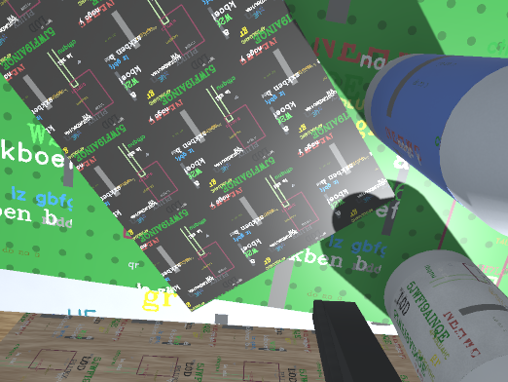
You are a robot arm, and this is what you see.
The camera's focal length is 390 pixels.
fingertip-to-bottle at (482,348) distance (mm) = 178
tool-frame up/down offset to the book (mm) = 37 up
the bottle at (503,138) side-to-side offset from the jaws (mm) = 98 right
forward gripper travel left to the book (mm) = 150
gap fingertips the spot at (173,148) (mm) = 153
